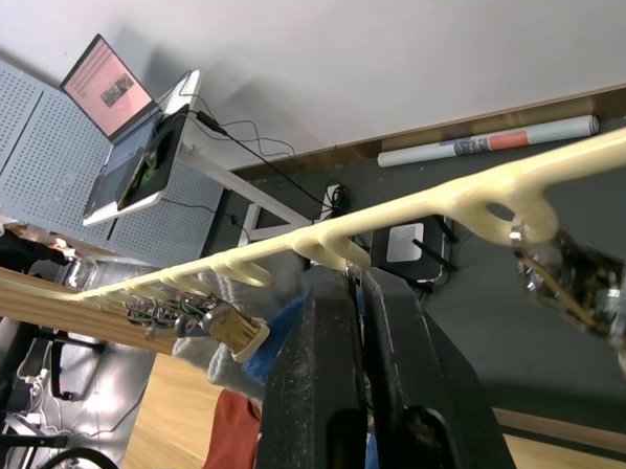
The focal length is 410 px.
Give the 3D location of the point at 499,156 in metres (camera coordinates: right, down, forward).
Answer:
(0.498, -0.208, 1.076)

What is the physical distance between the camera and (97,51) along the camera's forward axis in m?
1.11

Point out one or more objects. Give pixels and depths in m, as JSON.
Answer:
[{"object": "laptop", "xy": [115, 88], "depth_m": 1.169}, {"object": "bar", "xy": [422, 211], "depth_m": 0.079}]

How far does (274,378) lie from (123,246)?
5.594 feet

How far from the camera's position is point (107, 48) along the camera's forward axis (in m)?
1.09

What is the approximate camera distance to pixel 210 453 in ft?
1.48

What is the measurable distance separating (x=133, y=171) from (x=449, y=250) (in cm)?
85.0

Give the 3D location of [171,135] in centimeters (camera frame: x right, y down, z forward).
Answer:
(-35.7, -24.9, 102.5)

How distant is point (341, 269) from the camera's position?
0.314 ft

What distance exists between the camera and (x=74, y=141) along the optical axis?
4.923ft

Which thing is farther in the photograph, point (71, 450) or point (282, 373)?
point (71, 450)

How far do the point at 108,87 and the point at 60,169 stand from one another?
0.47 m

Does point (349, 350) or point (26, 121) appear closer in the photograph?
point (349, 350)

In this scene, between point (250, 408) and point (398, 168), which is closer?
point (250, 408)

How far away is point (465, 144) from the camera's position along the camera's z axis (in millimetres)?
1116

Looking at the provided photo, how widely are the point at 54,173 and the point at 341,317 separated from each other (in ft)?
5.52

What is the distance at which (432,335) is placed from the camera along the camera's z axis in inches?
2.73

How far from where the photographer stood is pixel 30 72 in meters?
1.47
